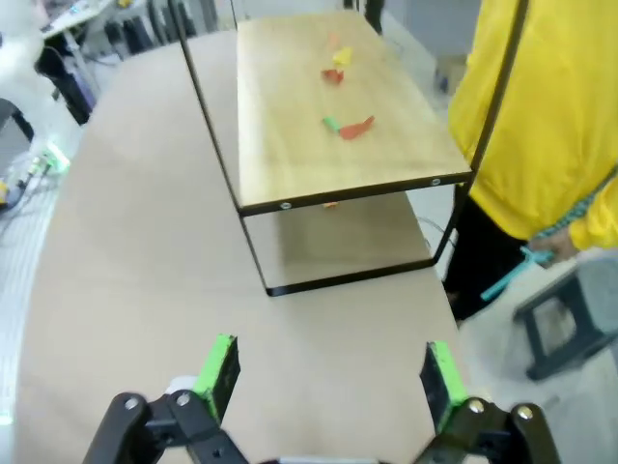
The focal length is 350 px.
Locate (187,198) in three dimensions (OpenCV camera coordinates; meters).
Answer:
(-0.179, -0.062, 0.499)

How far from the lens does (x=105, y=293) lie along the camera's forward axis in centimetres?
42.1

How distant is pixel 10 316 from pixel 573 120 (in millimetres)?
1098

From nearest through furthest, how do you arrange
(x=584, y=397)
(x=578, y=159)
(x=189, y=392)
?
(x=189, y=392) < (x=578, y=159) < (x=584, y=397)

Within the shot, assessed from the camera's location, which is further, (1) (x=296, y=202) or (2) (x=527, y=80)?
(2) (x=527, y=80)

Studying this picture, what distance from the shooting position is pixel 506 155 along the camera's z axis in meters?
0.488

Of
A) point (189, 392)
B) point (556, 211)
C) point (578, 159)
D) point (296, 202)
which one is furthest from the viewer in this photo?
point (556, 211)

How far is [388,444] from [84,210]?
1.860ft

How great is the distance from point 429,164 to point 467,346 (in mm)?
1095

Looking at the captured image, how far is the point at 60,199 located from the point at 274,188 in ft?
1.651

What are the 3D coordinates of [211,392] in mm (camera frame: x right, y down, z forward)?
(-33, 53, 110)

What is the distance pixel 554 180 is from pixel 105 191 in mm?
729

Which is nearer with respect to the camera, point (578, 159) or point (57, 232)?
point (578, 159)

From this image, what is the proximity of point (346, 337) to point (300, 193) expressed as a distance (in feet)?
0.584

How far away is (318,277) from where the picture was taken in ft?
1.354

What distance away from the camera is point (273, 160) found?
0.297 m

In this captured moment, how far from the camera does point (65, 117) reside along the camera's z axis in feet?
2.397

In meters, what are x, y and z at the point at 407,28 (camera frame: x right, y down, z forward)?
(0.915, -1.922, 2.687)

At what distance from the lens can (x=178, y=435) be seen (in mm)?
96

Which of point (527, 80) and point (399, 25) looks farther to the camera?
point (399, 25)

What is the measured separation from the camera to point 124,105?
678mm

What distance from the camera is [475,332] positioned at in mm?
1176

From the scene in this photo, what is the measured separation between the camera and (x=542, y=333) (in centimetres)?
109.4
